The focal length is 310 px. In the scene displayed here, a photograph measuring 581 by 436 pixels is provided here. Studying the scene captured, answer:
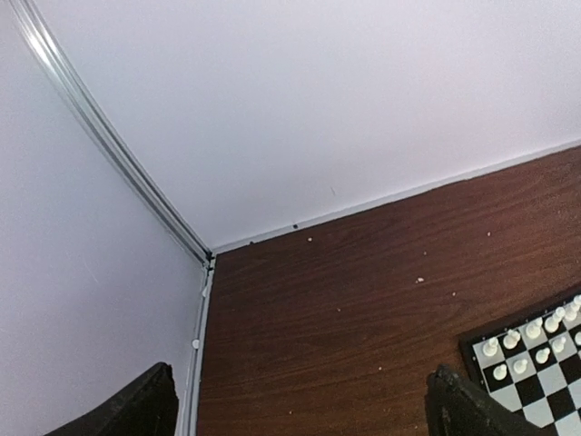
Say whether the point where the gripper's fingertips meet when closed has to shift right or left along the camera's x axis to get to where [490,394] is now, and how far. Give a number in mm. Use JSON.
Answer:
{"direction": "right", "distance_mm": 215}

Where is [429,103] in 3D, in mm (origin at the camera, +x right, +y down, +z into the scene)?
(217, -205, 448)

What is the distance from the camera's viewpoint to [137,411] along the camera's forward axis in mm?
67

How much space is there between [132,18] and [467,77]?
1.741ft

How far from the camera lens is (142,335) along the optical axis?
1.351 feet

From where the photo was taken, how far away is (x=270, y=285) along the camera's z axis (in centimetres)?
51.4

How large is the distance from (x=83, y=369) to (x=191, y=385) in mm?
187

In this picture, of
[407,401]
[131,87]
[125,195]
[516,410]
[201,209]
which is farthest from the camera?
[201,209]

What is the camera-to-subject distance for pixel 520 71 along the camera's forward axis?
39.3 cm

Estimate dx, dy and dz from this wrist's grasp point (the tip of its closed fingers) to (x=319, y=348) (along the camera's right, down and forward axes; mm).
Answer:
(27, 116, 311)

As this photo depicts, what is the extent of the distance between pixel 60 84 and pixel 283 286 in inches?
19.70

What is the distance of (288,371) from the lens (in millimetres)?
395

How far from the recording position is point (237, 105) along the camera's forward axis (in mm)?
445

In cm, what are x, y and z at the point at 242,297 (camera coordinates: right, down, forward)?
(-9.7, 12.2, 51.7)

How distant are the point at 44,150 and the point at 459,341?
23.64 inches

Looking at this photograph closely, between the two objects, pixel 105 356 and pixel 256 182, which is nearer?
pixel 105 356

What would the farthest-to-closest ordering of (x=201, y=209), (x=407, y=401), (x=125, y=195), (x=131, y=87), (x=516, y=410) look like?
(x=201, y=209), (x=125, y=195), (x=131, y=87), (x=407, y=401), (x=516, y=410)

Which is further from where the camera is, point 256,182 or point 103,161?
point 256,182

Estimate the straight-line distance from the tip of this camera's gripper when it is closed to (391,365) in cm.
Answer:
30.7

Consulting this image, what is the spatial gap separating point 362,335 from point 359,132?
0.319 m

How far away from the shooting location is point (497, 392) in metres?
0.260

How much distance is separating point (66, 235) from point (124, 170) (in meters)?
0.183

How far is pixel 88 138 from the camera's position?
400 millimetres

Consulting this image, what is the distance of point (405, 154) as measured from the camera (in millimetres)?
517

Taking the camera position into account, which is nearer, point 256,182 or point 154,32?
point 154,32

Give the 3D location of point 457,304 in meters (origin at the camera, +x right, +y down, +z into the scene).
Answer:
(0.216, 0.105, 0.368)

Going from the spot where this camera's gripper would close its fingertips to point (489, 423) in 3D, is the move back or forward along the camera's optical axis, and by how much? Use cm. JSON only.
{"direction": "back", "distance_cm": 3.9}
